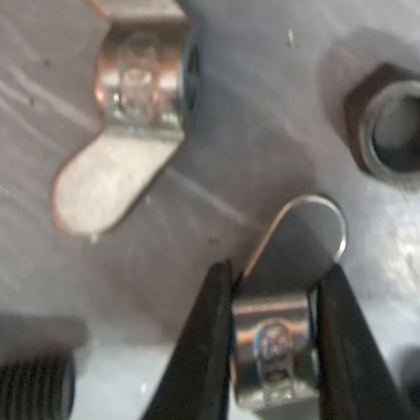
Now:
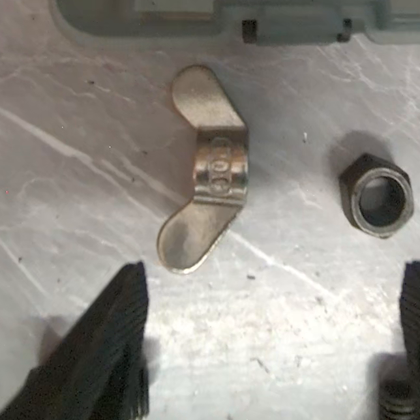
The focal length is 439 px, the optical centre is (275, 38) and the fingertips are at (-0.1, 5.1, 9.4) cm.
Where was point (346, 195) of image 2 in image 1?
[353, 126]
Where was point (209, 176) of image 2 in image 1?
[122, 93]
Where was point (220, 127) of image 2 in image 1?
[146, 18]
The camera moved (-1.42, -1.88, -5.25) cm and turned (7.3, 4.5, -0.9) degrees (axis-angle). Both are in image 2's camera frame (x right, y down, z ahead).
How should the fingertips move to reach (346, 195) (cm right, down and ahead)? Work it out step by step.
Same point in image 1: (353, 126)
Lens distortion: small
With the camera's turn undone = (353, 126) rotated by (-7.3, -4.5, 0.9) degrees = (318, 186)
Parallax in x = 318 - 346 = -28 px
Pixels from centre = 318 - 275 = 43 px
Depth = (focal length * move right - pixels from centre * move ahead) / parallax = (439 * (-1.42) - 43 * (-5.25)) / (-28) = (-623.38 - (-225.75)) / (-28) = -397.63 / (-28) = 14.2 cm
Right of the camera: about 2.3 cm
Down from the camera: about 4.8 cm
From the fingertips = (right, down, depth) - fingertips = (2.3, 4.8, 14.2) - (-0.1, 5.1, 9.4) = (2.4, -0.3, 4.8) cm
If I closed now, would that point be between the fingertips? no
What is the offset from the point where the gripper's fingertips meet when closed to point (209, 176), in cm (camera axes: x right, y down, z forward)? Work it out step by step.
Same point in image 1: (122, 93)
Lens distortion: small
With the camera's turn undone = (122, 93) rotated by (-7.3, -4.5, 0.9) degrees = (76, 151)
Parallax in x = 76 - 209 = -133 px
Pixels from centre = 76 - 275 = -199 px
Depth = (focal length * move right - pixels from centre * move ahead) / parallax = (439 * (-1.42) - (-199) * (-5.25)) / (-133) = (-623.38 - 1044.75) / (-133) = -1668.13 / (-133) = 12.5 cm
Right of the camera: about -1.9 cm
Down from the camera: about 3.7 cm
From the fingertips = (right, down, depth) - fingertips = (-1.9, 3.7, 12.5) - (-0.1, 5.1, 9.4) = (-1.8, -1.4, 3.1) cm
If I closed now, would that point be between the fingertips? no
